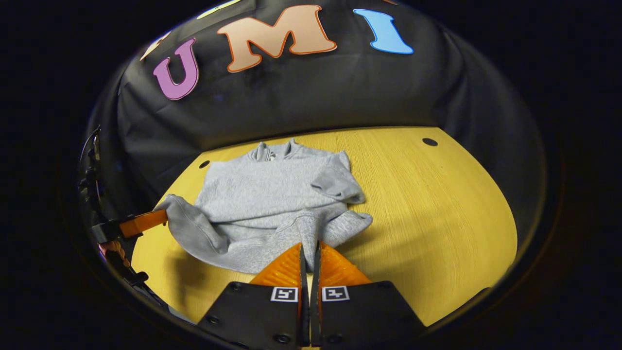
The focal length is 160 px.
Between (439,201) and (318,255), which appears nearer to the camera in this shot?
(318,255)

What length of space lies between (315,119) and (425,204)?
435 mm

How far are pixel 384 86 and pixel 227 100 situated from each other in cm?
54.5

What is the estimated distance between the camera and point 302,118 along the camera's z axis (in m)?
0.493

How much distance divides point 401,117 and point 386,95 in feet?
0.360

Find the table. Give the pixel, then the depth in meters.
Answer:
(437,218), 0.201 meters

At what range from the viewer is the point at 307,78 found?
0.396 m

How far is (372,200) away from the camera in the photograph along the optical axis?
268 millimetres

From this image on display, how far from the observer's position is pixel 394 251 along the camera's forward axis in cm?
18.5

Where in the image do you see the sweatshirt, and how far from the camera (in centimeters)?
[272,194], 30.2 centimeters

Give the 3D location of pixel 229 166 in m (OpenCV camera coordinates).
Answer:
(-0.225, -0.040, 0.382)

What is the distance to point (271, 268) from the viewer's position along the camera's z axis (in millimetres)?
91

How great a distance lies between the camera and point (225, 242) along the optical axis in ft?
0.699

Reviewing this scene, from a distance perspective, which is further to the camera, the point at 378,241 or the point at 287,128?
the point at 287,128

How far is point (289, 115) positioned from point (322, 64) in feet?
0.767

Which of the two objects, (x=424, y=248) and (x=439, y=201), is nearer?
(x=424, y=248)

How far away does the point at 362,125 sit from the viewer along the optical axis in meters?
0.497

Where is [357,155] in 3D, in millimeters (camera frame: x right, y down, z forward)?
(118, -70, 385)

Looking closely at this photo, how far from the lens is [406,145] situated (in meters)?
0.387
